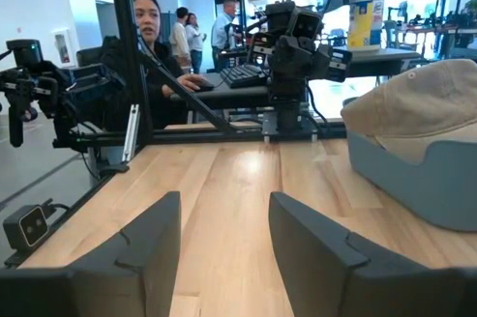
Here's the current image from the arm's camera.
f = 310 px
**Teleop check — nudging the hand 0.4m forward, would it still be short of the tan hat? Yes or no?**
No.

**Relative to where the hand is now, is the tan hat left or right?**
right

